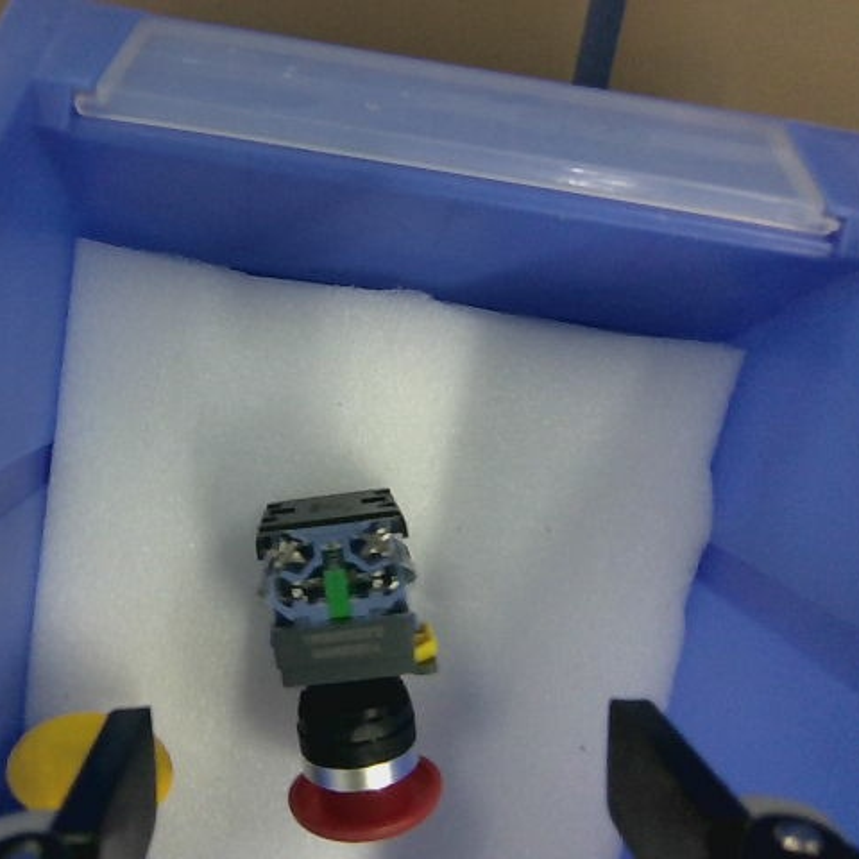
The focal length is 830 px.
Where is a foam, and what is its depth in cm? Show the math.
Location: (491, 466)
Opposite edges: (45, 537), (678, 644)
Apparent span = √((678 - 45)² + (644 - 537)²) = 642 px
Physical span ≈ 16.9 cm
Depth = focal length × physical span / apparent span = 830 × 16.9 / 642 = 21.8 cm
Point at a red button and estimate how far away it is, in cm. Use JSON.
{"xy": [346, 688], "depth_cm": 19.1}
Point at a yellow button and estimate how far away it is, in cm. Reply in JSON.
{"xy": [58, 757], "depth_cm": 19.3}
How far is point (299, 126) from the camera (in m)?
0.168
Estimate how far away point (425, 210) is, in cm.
17.6
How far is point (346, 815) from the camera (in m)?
0.191
